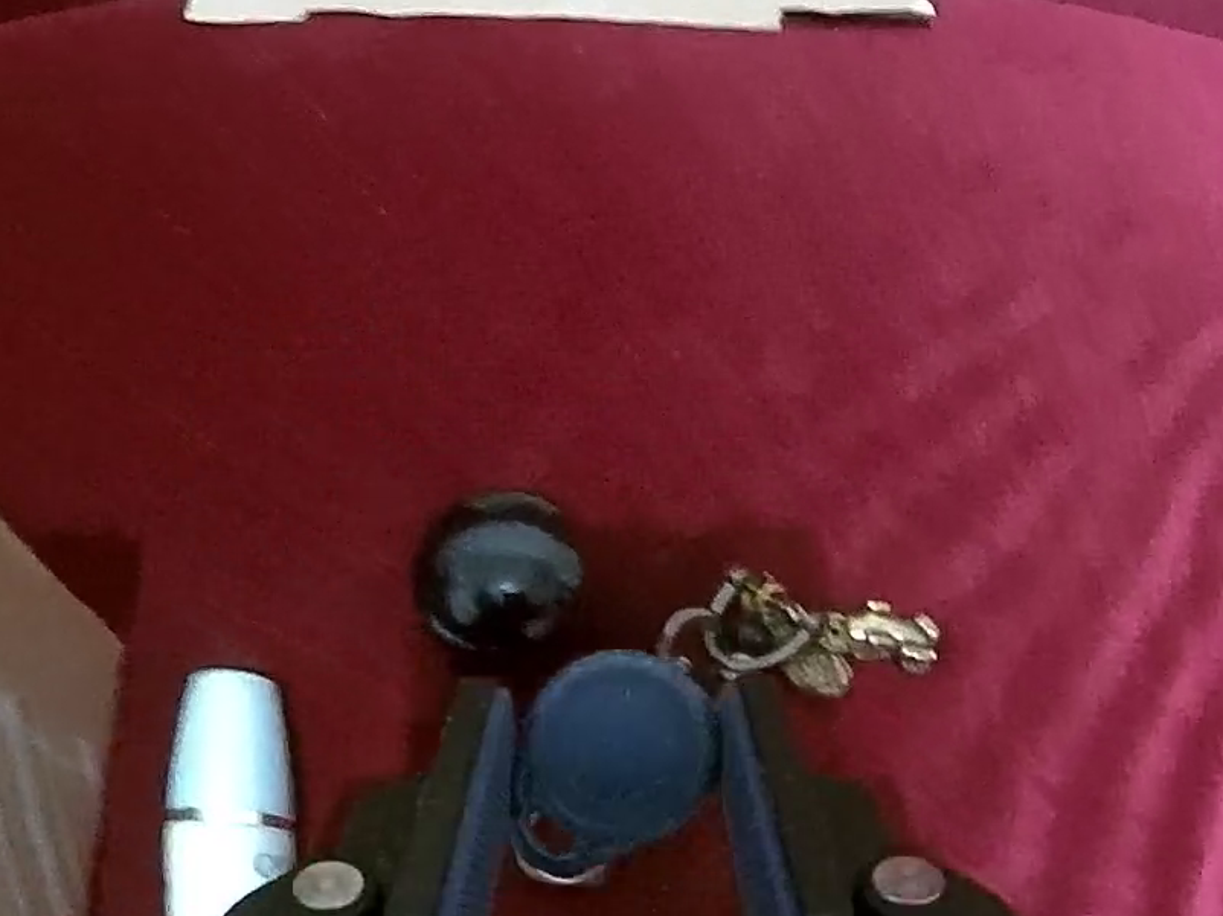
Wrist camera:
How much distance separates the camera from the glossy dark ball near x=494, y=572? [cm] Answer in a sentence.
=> The glossy dark ball near x=494, y=572 is at a depth of 17.2 centimeters.
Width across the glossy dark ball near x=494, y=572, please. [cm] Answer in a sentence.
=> The true width of the glossy dark ball near x=494, y=572 is 3.2 centimeters.
